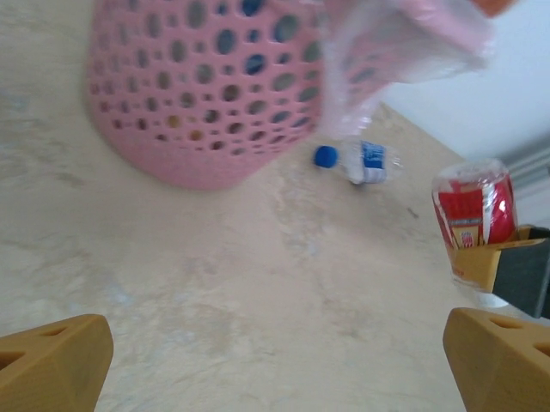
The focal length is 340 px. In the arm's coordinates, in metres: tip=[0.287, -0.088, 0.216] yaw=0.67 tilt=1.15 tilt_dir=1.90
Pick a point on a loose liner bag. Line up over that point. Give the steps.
Loose liner bag: at (404, 43)
Going straight down, the gripper lands at: (100, 379)
Error right in the picture ≈ 0.042 m
Error up in the picture ≈ 0.122 m
Picture right, in the arm's axes = (cos(yaw), sin(yaw)) = (cos(0.67), sin(0.67)) = (0.784, 0.621)
Picture up, in the arm's axes = (-sin(yaw), cos(yaw)) = (-0.621, 0.784)
Move = error right · picture right + error up · picture up = 0.042 · (0.784, 0.621) + 0.122 · (-0.621, 0.784) = (-0.043, 0.122) m
New position = tip + move = (0.287, -0.088) + (-0.043, 0.122) = (0.244, 0.034) m
Length of the move = √((-0.043)² + 0.122²) = 0.129 m
Lined up before moving (within 0.02 m)? 0.129 ≥ 0.02, so no
